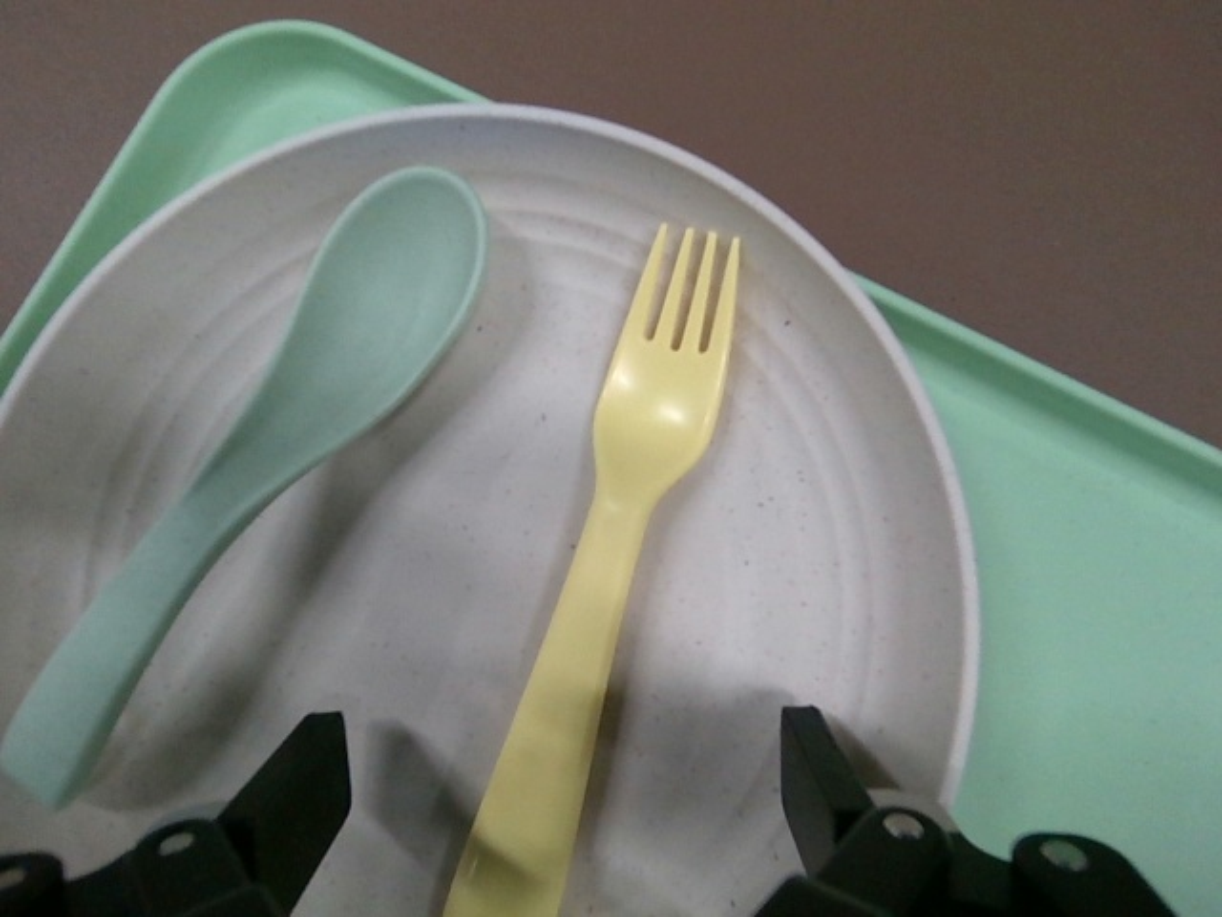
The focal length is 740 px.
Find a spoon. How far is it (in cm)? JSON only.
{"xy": [396, 276], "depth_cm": 15.6}
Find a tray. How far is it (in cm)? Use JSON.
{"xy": [1093, 497], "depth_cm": 15.6}
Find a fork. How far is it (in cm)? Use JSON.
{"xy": [655, 415], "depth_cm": 15.1}
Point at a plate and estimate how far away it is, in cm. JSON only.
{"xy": [808, 574], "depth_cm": 15.1}
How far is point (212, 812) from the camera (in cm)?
15.2
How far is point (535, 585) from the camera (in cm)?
15.7
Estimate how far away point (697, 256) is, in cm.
15.3
